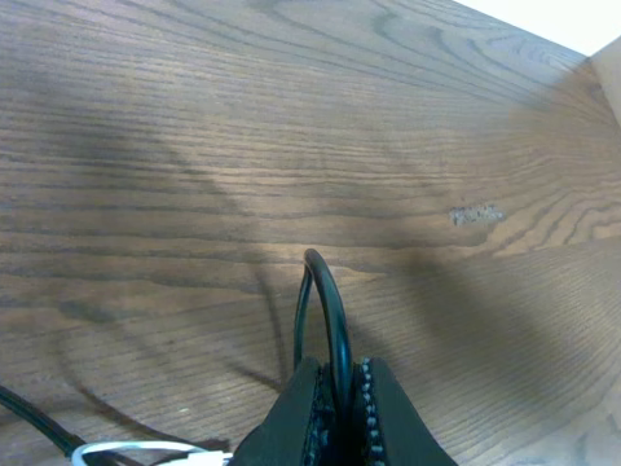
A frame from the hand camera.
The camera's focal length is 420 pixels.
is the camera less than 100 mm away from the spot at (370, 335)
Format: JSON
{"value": false}
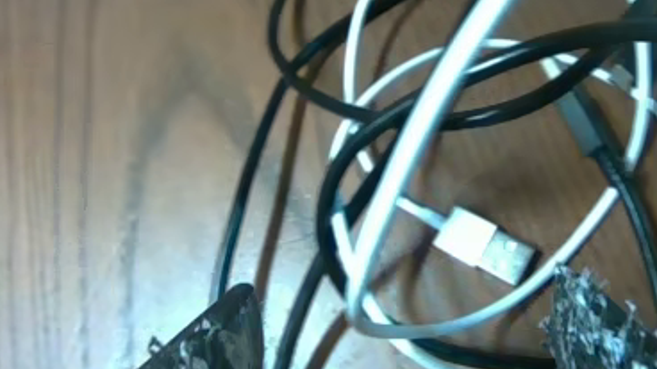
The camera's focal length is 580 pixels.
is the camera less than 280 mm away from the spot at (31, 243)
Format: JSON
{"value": true}
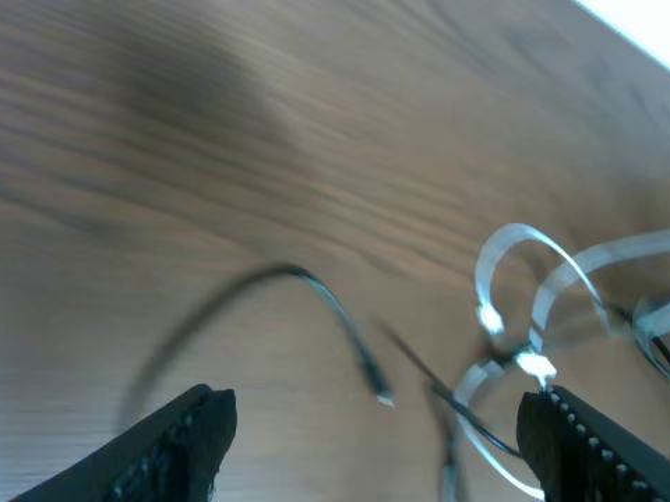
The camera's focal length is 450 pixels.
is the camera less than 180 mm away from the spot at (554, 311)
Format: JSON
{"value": false}
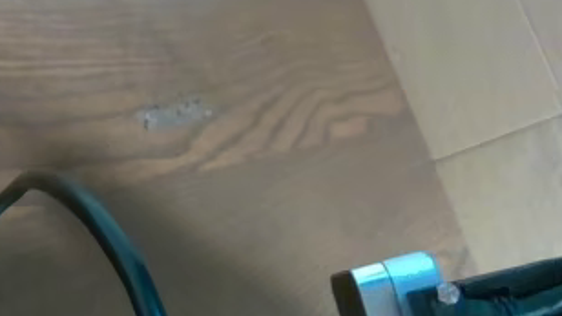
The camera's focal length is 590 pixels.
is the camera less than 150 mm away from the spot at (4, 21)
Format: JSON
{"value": false}
